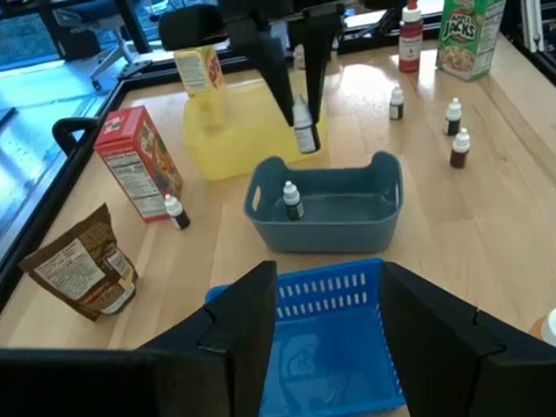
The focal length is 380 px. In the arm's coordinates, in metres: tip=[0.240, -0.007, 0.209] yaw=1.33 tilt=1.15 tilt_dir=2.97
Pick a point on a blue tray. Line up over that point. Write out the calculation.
Blue tray: pixel (330, 378)
Spot straight below the gripper: below the image
Gap right in the image ≈ -0.013 m
Gap up in the image ≈ 0.060 m
Image right, in the arm's axes = (cos(yaw), sin(yaw)) = (cos(1.33), sin(1.33)) = (0.238, 0.971)
Image up, in the arm's axes = (-sin(yaw), cos(yaw)) = (-0.971, 0.238)
Move = gap right · image right + gap up · image up = -0.013 · (0.238, 0.971) + 0.060 · (-0.971, 0.238) = (-0.061, 0.002) m
Target = tip + move = (0.240, -0.007) + (-0.061, 0.002) = (0.179, -0.005) m
Distance to move = √((-0.061)² + 0.002²) = 0.061 m
Lined up before the move (within 0.02 m)? 0.061 ≥ 0.02, so no
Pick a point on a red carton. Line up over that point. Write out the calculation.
Red carton: pixel (130, 146)
Spot straight below the gripper: below the image
Gap right in the image ≈ -0.199 m
Gap up in the image ≈ 0.264 m
Image right, in the arm's axes = (cos(yaw), sin(yaw)) = (cos(1.33), sin(1.33)) = (0.238, 0.971)
Image up, in the arm's axes = (-sin(yaw), cos(yaw)) = (-0.971, 0.238)
Move = gap right · image right + gap up · image up = -0.199 · (0.238, 0.971) + 0.264 · (-0.971, 0.238) = (-0.304, -0.130) m
Target = tip + move = (0.240, -0.007) + (-0.304, -0.130) = (-0.064, -0.137) m
Distance to move = √((-0.304)² + (-0.130)²) = 0.331 m
Lined up before the move (within 0.02 m)? 0.331 ≥ 0.02, so no
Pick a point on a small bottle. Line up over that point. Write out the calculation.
Small bottle: pixel (174, 207)
Spot straight below the gripper: below the image
Gap right in the image ≈ -0.176 m
Gap up in the image ≈ 0.248 m
Image right, in the arm's axes = (cos(yaw), sin(yaw)) = (cos(1.33), sin(1.33)) = (0.238, 0.971)
Image up, in the arm's axes = (-sin(yaw), cos(yaw)) = (-0.971, 0.238)
Move = gap right · image right + gap up · image up = -0.176 · (0.238, 0.971) + 0.248 · (-0.971, 0.238) = (-0.283, -0.112) m
Target = tip + move = (0.240, -0.007) + (-0.283, -0.112) = (-0.043, -0.119) m
Distance to move = √((-0.283)² + (-0.112)²) = 0.304 m
Lined up before the move (within 0.02 m)? 0.304 ≥ 0.02, so no
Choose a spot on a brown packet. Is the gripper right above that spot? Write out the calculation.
Brown packet: pixel (81, 266)
Spot straight below the gripper: below the image
Gap right in the image ≈ -0.228 m
Gap up in the image ≈ 0.144 m
Image right, in the arm's axes = (cos(yaw), sin(yaw)) = (cos(1.33), sin(1.33)) = (0.238, 0.971)
Image up, in the arm's axes = (-sin(yaw), cos(yaw)) = (-0.971, 0.238)
Move = gap right · image right + gap up · image up = -0.228 · (0.238, 0.971) + 0.144 · (-0.971, 0.238) = (-0.194, -0.187) m
Target = tip + move = (0.240, -0.007) + (-0.194, -0.187) = (0.046, -0.194) m
Distance to move = √((-0.194)² + (-0.187)²) = 0.269 m
Lined up (within 0.02 m)? 0.269 ≥ 0.02, so no
